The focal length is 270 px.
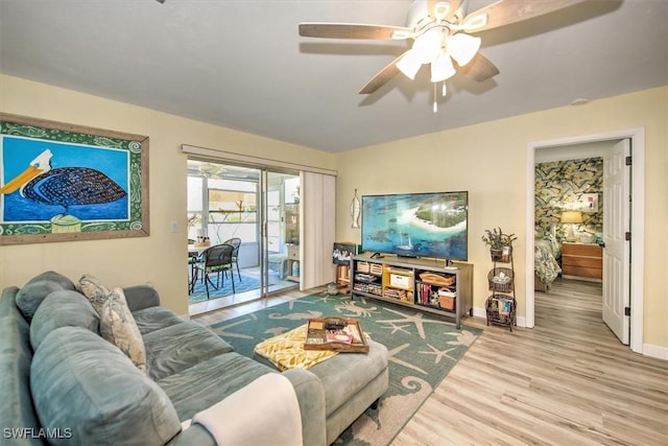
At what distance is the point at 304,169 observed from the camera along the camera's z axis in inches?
180

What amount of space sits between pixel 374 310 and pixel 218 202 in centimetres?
357

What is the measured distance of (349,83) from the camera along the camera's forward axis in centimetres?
240

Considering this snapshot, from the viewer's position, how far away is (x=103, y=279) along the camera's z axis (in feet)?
9.11

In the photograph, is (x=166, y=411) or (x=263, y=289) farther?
(x=263, y=289)

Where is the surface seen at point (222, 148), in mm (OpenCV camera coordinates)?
(-1498, -999, 3635)

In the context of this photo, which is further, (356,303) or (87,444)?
(356,303)

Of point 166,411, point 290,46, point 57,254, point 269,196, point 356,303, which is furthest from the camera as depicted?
point 269,196

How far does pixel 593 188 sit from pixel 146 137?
26.0ft

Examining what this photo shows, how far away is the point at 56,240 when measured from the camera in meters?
2.53

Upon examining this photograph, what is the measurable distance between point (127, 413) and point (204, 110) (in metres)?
3.05

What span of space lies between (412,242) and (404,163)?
1288mm

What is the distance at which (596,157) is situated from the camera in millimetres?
5500

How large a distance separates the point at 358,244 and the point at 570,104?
311 centimetres

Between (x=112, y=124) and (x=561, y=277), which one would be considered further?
(x=561, y=277)

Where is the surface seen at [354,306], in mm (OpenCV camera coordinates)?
(293, 1202, 3881)

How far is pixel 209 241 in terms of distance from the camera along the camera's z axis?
4875 millimetres

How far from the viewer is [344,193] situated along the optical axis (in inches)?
201

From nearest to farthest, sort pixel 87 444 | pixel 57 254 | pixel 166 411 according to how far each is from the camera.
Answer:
pixel 87 444
pixel 166 411
pixel 57 254

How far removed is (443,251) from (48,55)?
416 cm

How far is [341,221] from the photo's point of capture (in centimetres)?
514

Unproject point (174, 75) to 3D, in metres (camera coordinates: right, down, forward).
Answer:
(-1.34, -1.24, 2.27)

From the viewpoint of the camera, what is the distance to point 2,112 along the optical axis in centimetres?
227
